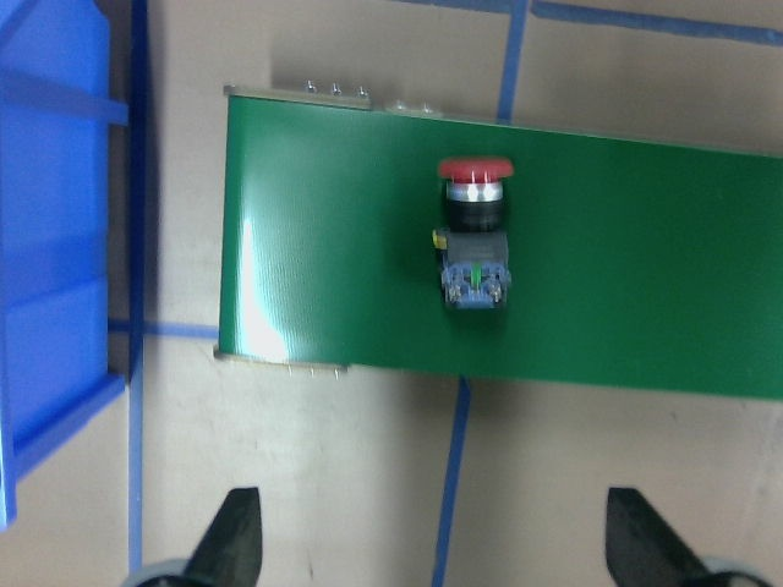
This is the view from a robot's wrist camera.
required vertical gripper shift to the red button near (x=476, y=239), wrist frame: Up 71 mm
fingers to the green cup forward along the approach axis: Green cup not found
